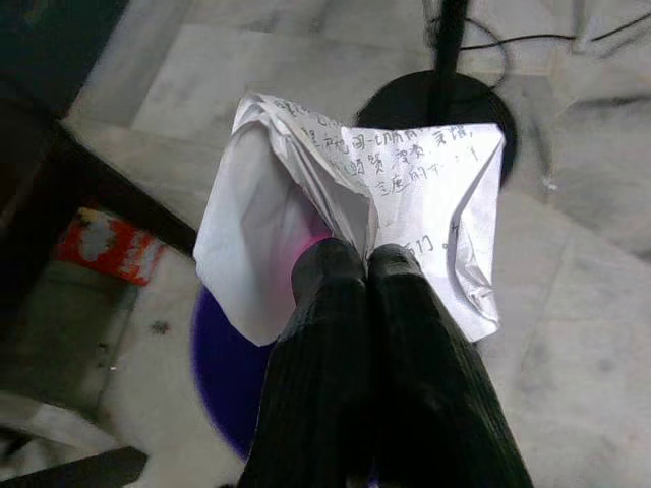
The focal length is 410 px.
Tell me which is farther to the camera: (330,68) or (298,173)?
(330,68)

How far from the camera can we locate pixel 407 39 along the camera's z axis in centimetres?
81.6

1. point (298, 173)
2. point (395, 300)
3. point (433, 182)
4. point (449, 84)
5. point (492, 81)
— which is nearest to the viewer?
point (395, 300)

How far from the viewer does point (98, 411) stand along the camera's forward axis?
71.1 cm

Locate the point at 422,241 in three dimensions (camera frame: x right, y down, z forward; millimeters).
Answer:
(30, 0, 125)

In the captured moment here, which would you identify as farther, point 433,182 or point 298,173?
point 433,182

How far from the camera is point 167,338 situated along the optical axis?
0.74 meters

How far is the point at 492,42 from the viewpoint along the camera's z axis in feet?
2.55

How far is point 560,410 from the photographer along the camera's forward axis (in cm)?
58.5

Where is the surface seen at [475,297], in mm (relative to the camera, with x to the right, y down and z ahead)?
(47, 17, 129)

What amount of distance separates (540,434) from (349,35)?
77.7 centimetres

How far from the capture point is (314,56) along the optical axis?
83.4cm

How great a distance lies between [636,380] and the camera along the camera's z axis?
22.88 inches

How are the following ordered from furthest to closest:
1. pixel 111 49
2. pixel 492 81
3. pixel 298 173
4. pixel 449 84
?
pixel 111 49
pixel 492 81
pixel 449 84
pixel 298 173

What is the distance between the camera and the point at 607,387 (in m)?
0.58

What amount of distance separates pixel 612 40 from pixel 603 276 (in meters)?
0.44

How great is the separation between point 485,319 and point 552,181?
655mm

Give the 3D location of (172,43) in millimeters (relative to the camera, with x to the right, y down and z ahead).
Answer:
(-327, -430, 899)

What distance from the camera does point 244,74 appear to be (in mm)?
847

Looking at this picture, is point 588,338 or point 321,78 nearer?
point 588,338

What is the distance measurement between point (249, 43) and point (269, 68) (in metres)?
0.08

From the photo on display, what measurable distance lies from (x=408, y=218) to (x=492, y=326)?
4.5 cm

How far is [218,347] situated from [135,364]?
42.8cm
